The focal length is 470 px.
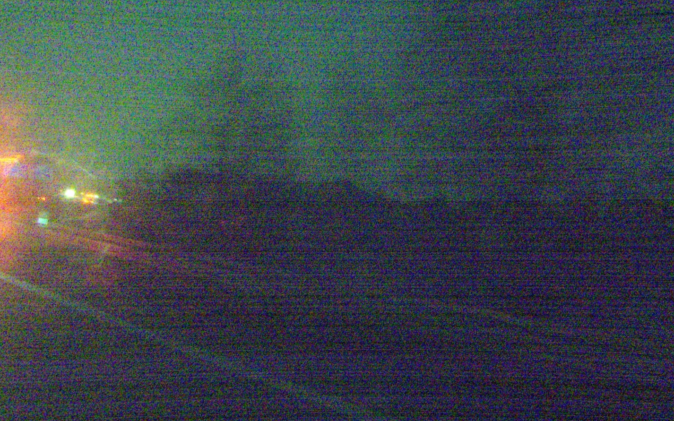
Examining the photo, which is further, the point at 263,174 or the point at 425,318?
the point at 263,174

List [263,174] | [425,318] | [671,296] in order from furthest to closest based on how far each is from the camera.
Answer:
[263,174] → [671,296] → [425,318]

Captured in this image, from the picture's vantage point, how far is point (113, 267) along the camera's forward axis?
41.4 feet

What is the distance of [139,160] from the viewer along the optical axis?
24.7 meters

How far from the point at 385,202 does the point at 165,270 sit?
7830 millimetres

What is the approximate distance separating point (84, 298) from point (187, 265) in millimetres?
2763

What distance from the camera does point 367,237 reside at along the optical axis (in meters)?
15.8

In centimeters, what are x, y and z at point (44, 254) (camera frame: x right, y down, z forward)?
(-919, 138, 1544)

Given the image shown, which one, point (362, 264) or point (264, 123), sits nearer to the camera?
point (362, 264)

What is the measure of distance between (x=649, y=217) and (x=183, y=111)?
15.1m

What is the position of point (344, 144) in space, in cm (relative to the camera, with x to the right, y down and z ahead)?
(26, -208, 1553)

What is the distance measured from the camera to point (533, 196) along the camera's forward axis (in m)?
10.6

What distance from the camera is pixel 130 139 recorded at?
2493cm

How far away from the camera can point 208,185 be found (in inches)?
661

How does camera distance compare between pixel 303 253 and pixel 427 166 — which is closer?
pixel 427 166

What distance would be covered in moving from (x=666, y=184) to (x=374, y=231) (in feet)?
28.5

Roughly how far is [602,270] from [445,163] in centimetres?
485

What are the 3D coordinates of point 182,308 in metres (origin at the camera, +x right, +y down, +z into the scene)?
(-3.25, 2.02, 10.06)

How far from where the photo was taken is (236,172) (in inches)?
630

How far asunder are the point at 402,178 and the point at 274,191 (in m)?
6.61

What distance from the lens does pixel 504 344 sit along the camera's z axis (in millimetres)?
6550

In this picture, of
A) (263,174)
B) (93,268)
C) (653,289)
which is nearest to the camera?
(653,289)

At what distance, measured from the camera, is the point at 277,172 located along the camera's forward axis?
51.6ft
